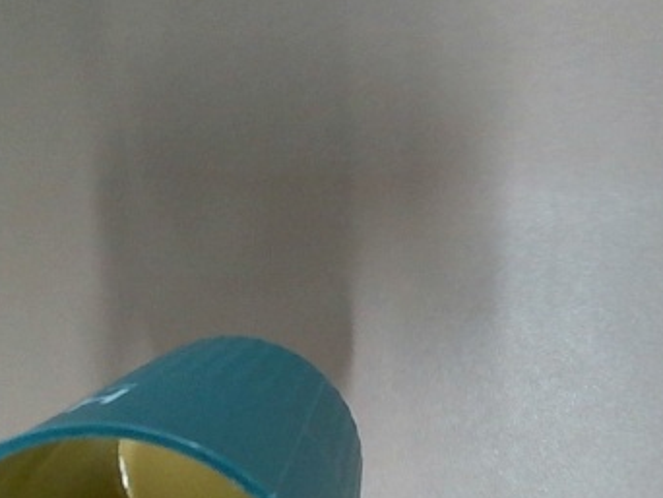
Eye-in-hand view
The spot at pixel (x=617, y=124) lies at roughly 0.26 m from the camera.
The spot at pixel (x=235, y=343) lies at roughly 0.21 m from the camera.
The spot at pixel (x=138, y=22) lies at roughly 0.28 m from the camera.
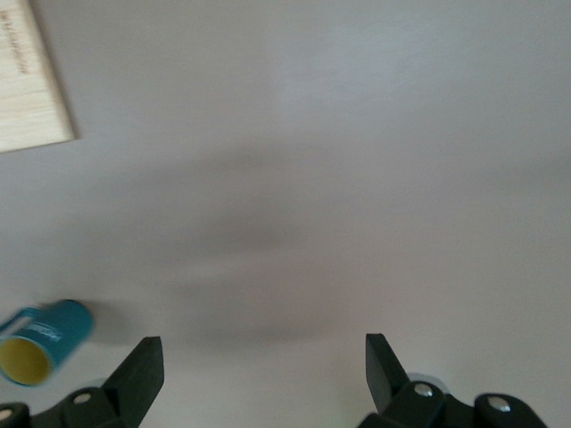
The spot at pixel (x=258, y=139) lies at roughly 0.44 m from the camera.
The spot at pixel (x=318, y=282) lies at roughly 0.50 m from the camera.
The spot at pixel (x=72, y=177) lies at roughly 0.47 m from the camera.
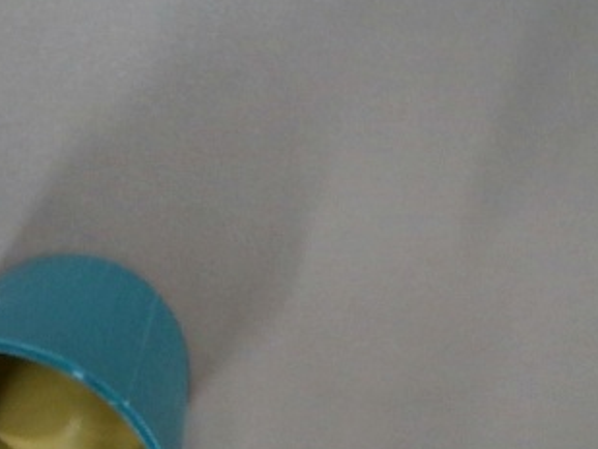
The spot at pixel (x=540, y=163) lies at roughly 0.25 m from the camera.
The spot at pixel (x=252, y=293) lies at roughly 0.25 m from the camera.
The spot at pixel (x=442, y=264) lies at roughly 0.25 m from the camera.
